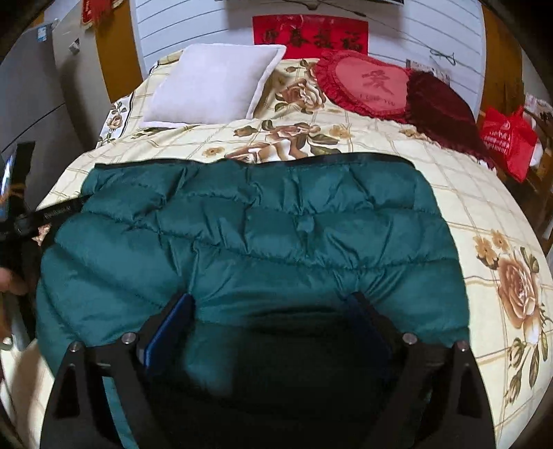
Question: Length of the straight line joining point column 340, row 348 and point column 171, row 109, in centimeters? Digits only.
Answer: 71.7

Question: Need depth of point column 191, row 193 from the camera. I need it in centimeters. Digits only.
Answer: 15.2

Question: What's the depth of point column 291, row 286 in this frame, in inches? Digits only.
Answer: 4.2

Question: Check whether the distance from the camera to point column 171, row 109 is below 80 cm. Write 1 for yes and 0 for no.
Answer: 1

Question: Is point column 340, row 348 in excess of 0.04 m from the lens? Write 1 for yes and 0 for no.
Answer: 1

